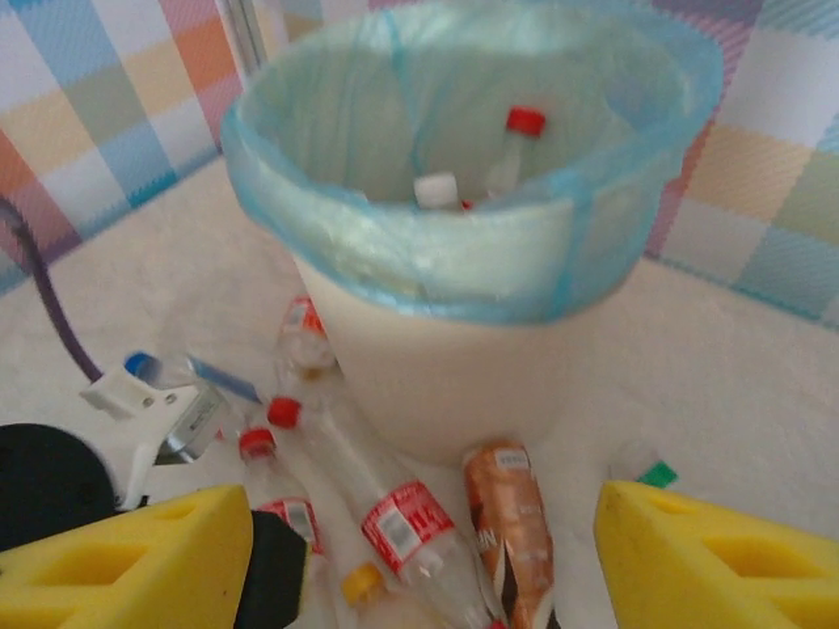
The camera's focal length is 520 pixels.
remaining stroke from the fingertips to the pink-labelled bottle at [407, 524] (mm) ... 199
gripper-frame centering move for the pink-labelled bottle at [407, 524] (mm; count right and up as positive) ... (-7, -227)
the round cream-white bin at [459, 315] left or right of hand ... right
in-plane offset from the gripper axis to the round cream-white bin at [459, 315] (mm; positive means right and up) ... (21, -42)
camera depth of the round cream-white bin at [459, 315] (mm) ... 261
